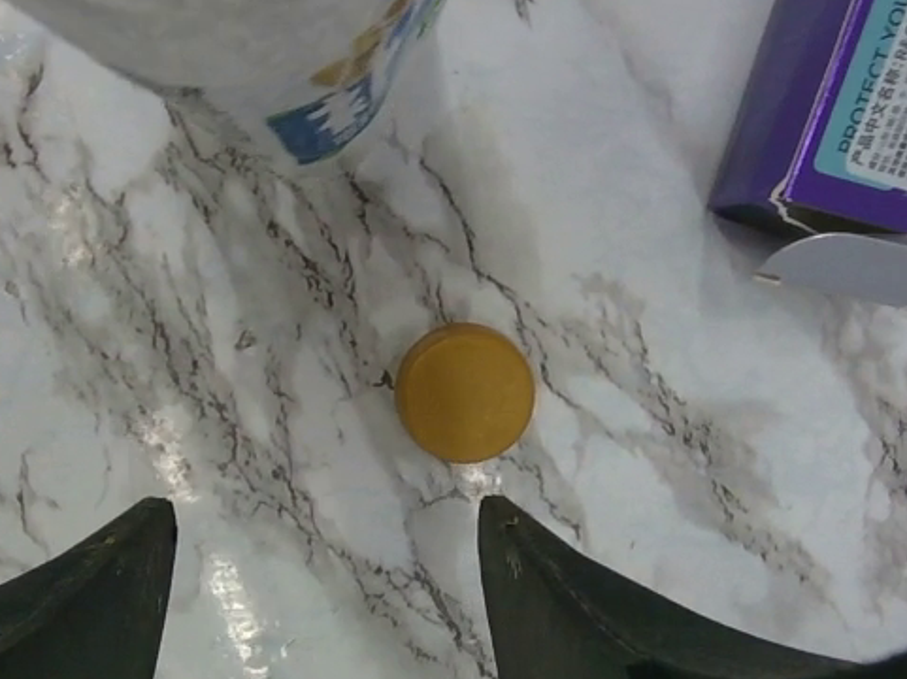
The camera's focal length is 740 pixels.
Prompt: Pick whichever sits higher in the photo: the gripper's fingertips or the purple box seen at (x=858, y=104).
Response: the purple box seen at (x=858, y=104)

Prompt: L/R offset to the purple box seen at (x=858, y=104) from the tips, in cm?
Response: right by 12.1 cm

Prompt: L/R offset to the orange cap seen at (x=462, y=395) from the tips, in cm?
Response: right by 3.7 cm

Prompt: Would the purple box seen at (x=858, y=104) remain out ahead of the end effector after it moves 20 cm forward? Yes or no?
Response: no

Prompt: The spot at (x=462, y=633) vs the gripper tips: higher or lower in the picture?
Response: lower

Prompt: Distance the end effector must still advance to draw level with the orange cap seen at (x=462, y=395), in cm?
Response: 5.9 cm

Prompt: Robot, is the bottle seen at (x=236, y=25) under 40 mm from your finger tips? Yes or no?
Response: no

